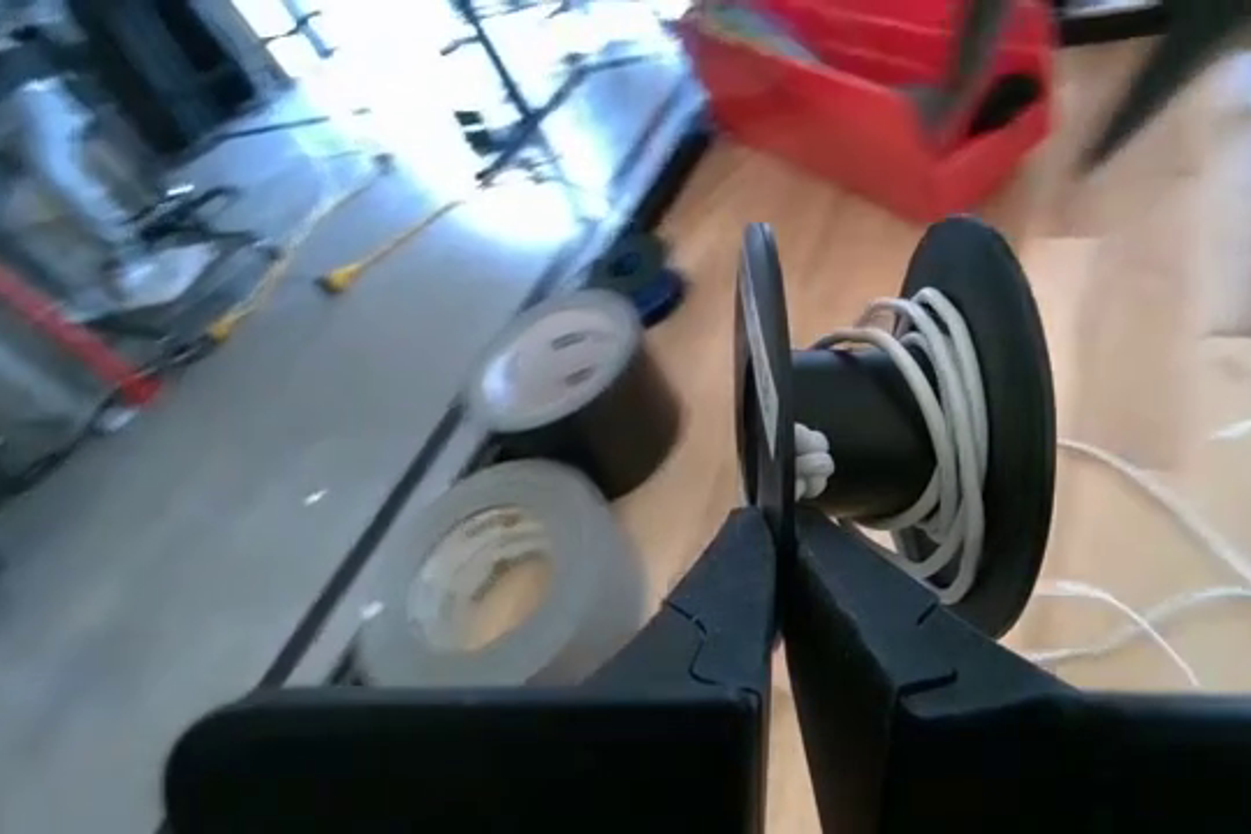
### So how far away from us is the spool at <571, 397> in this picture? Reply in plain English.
The distance from the camera to the spool at <571, 397> is 40.8 cm.

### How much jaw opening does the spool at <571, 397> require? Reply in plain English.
The real-world width of the spool at <571, 397> is close to 9.9 cm.

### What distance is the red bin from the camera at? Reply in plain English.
The camera is separated from the red bin by 51.4 cm.

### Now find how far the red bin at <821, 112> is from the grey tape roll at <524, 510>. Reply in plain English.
The estimated distance from the red bin at <821, 112> to the grey tape roll at <524, 510> is 33.7 cm.

